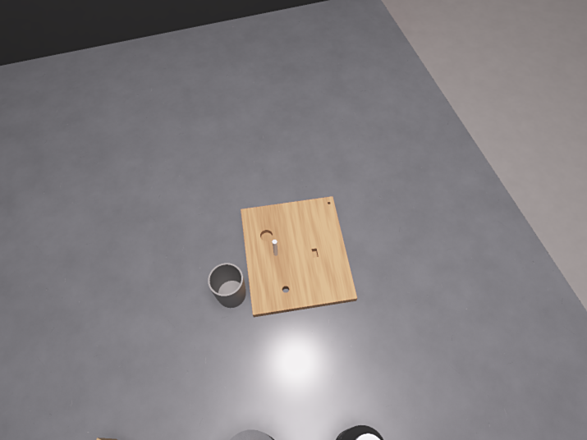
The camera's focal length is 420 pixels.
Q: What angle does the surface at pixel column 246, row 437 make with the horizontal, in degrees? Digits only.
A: 59
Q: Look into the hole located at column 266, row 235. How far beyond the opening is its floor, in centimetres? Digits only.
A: 1.0
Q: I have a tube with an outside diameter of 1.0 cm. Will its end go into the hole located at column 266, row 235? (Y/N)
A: Y.
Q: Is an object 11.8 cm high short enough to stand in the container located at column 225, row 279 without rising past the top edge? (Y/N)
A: N.
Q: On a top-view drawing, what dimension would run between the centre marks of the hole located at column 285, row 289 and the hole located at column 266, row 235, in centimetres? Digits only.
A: 9.3
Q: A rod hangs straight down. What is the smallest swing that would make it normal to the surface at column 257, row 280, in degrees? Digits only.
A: 0
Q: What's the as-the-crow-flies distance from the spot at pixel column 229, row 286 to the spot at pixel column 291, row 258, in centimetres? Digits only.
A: 10.1
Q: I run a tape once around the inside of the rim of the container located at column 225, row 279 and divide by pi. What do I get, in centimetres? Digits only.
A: 4.3
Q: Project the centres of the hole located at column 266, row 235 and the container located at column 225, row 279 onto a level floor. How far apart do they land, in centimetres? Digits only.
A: 10.3
